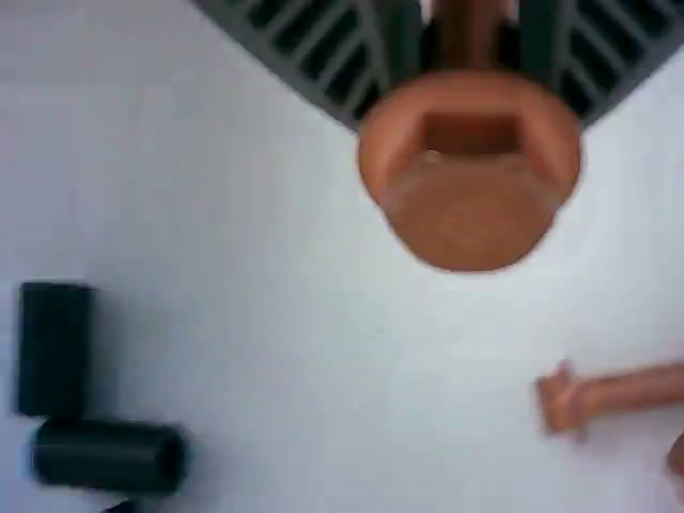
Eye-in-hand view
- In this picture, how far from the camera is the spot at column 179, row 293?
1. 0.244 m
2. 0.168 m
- 1
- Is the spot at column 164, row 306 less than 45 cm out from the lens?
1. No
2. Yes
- 2
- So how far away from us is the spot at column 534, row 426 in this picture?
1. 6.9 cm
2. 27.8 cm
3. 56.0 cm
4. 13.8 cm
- 2
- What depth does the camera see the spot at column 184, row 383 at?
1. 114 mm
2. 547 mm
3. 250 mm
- 3
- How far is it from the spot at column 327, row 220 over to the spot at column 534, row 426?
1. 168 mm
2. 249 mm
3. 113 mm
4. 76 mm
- 1
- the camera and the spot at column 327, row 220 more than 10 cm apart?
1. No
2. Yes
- 2
